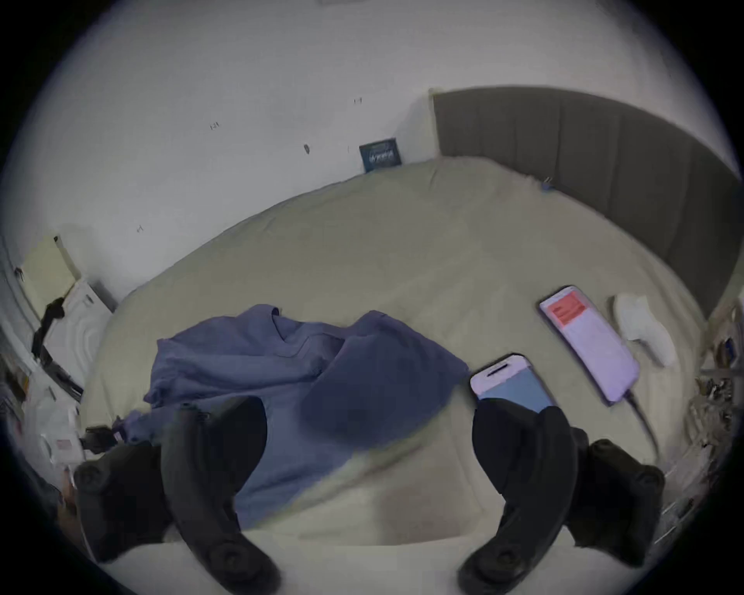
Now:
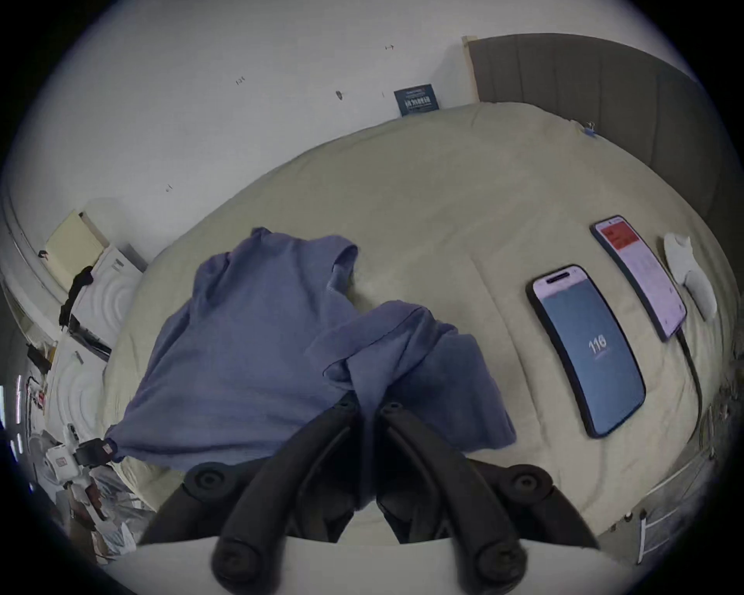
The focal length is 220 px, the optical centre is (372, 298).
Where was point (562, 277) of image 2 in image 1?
[501, 369]
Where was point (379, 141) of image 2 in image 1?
[341, 204]
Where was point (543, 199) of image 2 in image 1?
[492, 278]
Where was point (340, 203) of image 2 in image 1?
[298, 282]
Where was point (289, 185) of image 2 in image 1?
[253, 249]
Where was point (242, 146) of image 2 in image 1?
[212, 195]
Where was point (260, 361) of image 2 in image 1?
hidden
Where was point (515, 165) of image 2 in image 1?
[467, 239]
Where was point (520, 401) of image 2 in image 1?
[453, 483]
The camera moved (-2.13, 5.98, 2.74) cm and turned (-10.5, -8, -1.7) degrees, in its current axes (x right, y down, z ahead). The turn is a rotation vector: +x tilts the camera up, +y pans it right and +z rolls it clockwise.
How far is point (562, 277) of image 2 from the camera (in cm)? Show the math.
In image 1: (501, 369)
Lens distortion: too large to triangulate
Depth by eye ≈ 15.4 cm
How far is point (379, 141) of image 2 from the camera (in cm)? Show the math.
In image 1: (341, 204)
Lens distortion: too large to triangulate
Depth by eye ≈ 50.5 cm
